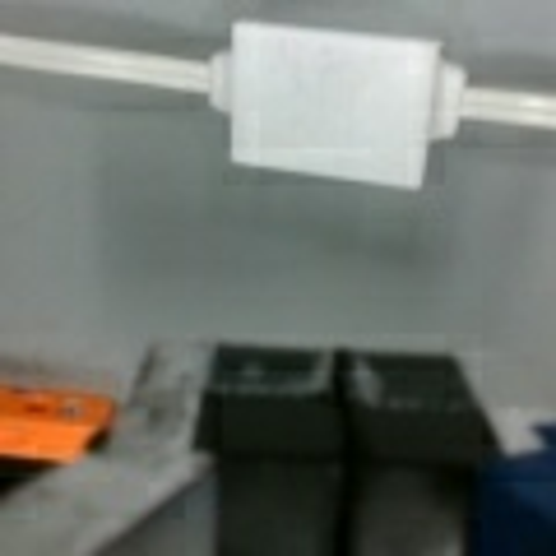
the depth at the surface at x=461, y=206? ~18.5 cm
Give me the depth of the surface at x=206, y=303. ~20.1 cm
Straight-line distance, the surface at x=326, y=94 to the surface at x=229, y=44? ~3.5 cm
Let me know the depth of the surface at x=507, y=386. ~20.7 cm
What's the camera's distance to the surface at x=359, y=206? ~18.7 cm
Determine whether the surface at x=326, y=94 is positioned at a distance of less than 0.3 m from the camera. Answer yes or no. Yes
